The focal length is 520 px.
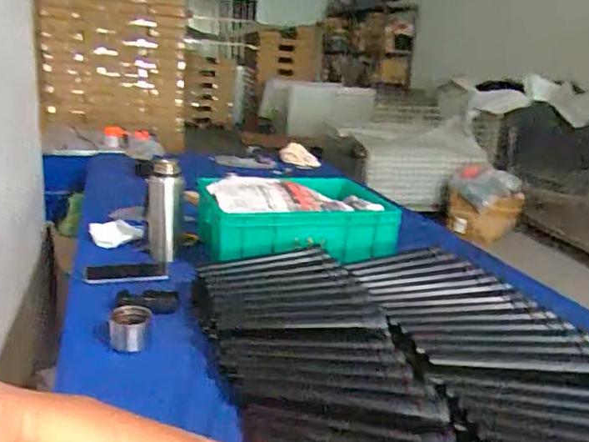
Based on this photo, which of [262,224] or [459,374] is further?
[262,224]

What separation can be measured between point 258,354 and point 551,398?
37.9 centimetres

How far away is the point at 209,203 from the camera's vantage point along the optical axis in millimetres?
1069

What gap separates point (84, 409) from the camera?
15.52 inches

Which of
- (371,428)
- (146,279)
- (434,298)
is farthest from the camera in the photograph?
(146,279)

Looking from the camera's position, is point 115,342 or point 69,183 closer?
point 115,342

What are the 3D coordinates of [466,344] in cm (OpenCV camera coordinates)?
(24.6, 17.8, 76.7)

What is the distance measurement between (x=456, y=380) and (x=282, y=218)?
44.7cm

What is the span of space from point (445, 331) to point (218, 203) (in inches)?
20.55

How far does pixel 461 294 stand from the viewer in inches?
35.57

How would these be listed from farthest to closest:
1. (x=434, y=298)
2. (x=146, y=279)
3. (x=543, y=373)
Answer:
1. (x=146, y=279)
2. (x=434, y=298)
3. (x=543, y=373)

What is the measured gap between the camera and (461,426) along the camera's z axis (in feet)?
2.114

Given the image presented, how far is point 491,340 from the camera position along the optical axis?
2.548ft

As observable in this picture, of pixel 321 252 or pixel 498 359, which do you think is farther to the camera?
pixel 321 252

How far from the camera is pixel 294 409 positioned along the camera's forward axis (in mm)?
650

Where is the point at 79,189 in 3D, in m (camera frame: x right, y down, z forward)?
(-0.760, -0.110, 1.794)

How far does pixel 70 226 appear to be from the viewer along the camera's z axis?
5.087 ft

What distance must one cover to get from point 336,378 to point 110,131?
1688 millimetres

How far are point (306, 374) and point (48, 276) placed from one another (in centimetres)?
123.2

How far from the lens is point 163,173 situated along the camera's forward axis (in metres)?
1.029

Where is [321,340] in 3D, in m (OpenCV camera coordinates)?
(0.039, 0.171, 0.747)

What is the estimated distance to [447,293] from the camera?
91.2 cm

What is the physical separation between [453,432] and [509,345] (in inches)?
8.07
